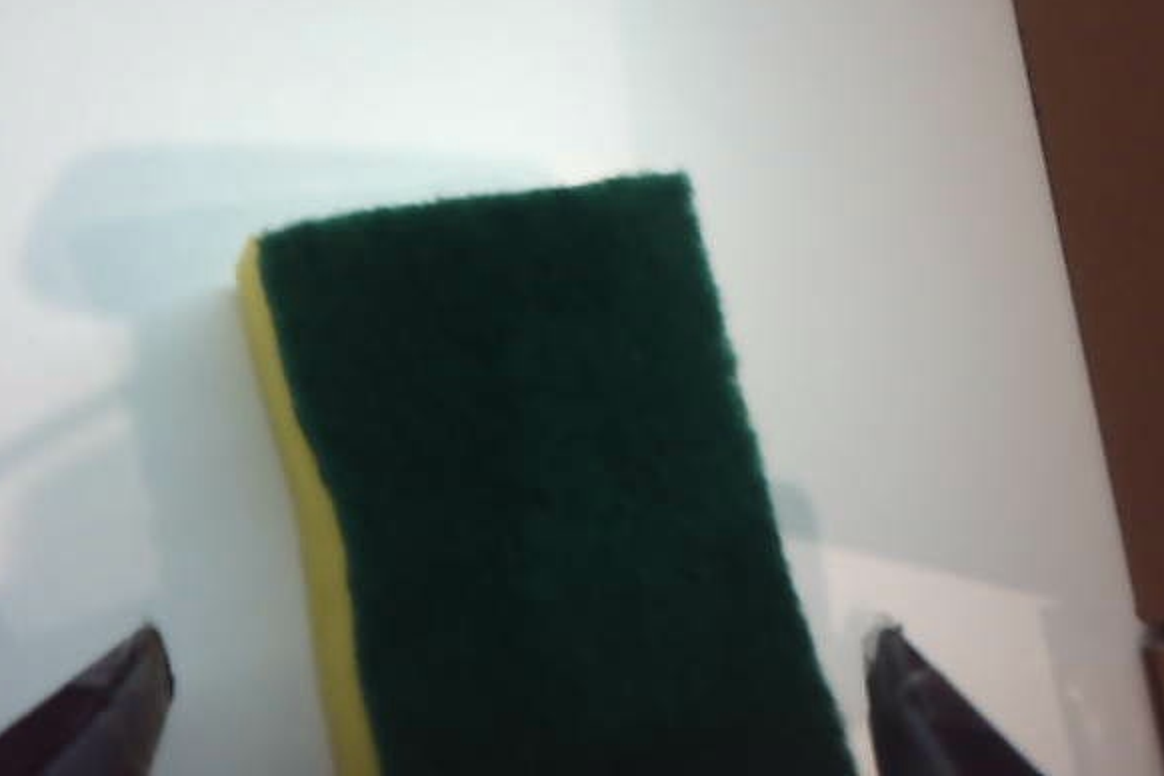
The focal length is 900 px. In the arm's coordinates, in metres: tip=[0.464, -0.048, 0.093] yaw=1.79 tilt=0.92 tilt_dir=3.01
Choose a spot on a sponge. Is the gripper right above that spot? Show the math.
Sponge: at (551, 591)
Spot straight below the gripper: (451, 651)
Gap right in the picture ≈ 0.013 m
Gap up in the picture ≈ 0.008 m
Picture right, in the arm's axes = (cos(yaw), sin(yaw)) = (cos(1.79), sin(1.79)) = (-0.217, 0.976)
Picture up, in the arm's axes = (-sin(yaw), cos(yaw)) = (-0.976, -0.217)
Move = gap right * picture right + gap up * picture up = 0.013 * (-0.217, 0.976) + 0.008 * (-0.976, -0.217) = (-0.011, 0.011) m
New position = tip + move = (0.464, -0.048) + (-0.011, 0.011) = (0.453, -0.037) m
Length of the move = sqrt((-0.011)^2 + 0.011^2) = 0.016 m
Lined up (within 0.02 m)? 0.016 < 0.02, so yes
